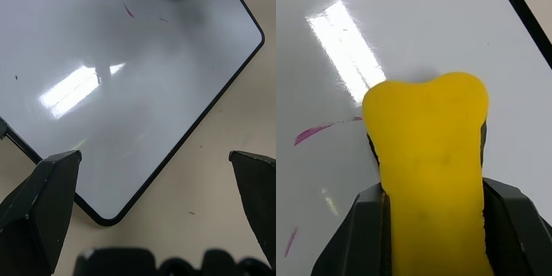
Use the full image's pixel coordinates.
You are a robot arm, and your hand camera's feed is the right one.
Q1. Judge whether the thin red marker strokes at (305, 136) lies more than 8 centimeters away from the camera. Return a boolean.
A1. true

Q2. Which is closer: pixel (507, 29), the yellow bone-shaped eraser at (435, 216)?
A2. The yellow bone-shaped eraser at (435, 216), it seems.

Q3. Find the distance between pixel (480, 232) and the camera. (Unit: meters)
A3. About 0.079 meters.

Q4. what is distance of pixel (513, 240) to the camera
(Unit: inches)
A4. I'd say 2.7 inches.

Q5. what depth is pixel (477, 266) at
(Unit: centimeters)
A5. I'd estimate 7.7 centimeters.

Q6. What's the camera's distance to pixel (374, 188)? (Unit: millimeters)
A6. Around 90 millimeters.

